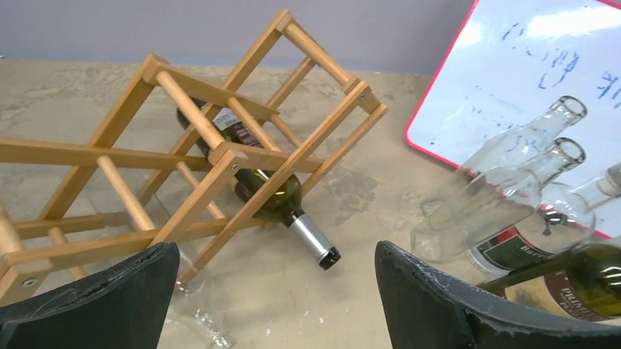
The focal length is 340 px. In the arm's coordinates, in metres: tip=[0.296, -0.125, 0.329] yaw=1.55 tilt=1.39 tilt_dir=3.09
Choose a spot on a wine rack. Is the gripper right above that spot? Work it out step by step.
Wine rack: pixel (18, 278)
Spot straight below the gripper: (241, 346)
Error right in the picture ≈ -0.139 m
Error up in the picture ≈ 0.002 m
Picture right, in the arm's axes = (cos(yaw), sin(yaw)) = (cos(1.55), sin(1.55)) = (0.021, 1.000)
Picture up, in the arm's axes = (-sin(yaw), cos(yaw)) = (-1.000, 0.021)
Move = error right × picture right + error up × picture up = -0.139 × (0.021, 1.000) + 0.002 × (-1.000, 0.021) = (-0.005, -0.139) m
New position = tip + move = (0.296, -0.125) + (-0.005, -0.139) = (0.291, -0.264) m
Length of the move = √((-0.005)² + (-0.139)²) = 0.139 m
Lined up (within 0.02 m)? 0.139 ≥ 0.02, so no
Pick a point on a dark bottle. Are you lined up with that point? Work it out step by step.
Dark bottle: pixel (568, 286)
Spot straight below the gripper: (241, 346)
Error right in the picture ≈ 0.319 m
Error up in the picture ≈ 0.043 m
Picture right, in the arm's axes = (cos(yaw), sin(yaw)) = (cos(1.55), sin(1.55)) = (0.021, 1.000)
Picture up, in the arm's axes = (-sin(yaw), cos(yaw)) = (-1.000, 0.021)
Move = error right × picture right + error up × picture up = 0.319 × (0.021, 1.000) + 0.043 × (-1.000, 0.021) = (-0.036, 0.320) m
New position = tip + move = (0.296, -0.125) + (-0.036, 0.320) = (0.260, 0.195) m
Length of the move = √((-0.036)² + 0.320²) = 0.322 m
Lined up (within 0.02 m)? 0.322 ≥ 0.02, so no
